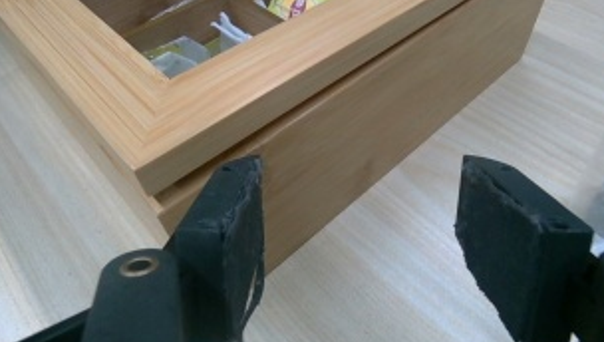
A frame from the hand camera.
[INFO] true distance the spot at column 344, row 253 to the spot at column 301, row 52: 95 mm
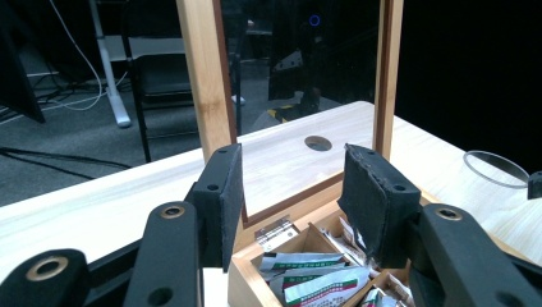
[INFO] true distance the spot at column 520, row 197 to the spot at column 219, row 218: 559 mm
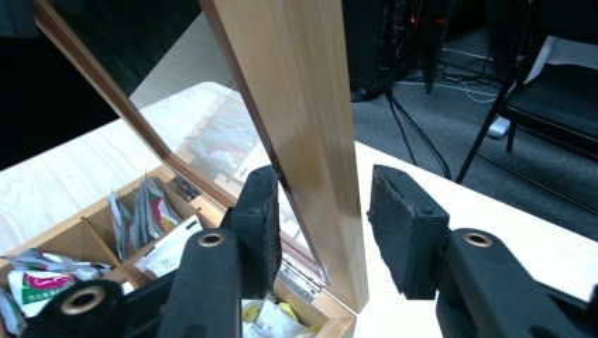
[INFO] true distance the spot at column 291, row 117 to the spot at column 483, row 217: 336 mm
